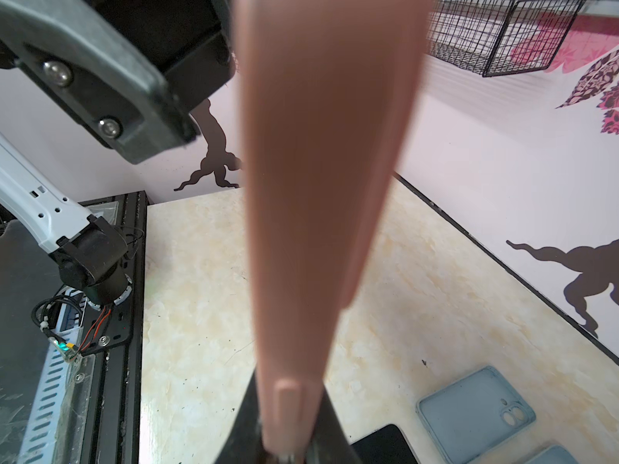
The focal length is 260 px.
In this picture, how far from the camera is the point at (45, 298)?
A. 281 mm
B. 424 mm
B.
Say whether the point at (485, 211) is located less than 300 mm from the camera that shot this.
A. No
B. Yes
A.
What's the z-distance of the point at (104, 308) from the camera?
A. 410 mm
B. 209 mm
A.
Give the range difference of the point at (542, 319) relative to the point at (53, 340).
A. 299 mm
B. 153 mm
B.
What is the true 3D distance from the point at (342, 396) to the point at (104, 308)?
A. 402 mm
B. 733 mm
A.
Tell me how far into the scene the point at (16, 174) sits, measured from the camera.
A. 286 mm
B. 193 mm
A.
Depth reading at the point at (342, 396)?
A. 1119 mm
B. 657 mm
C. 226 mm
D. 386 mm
D.
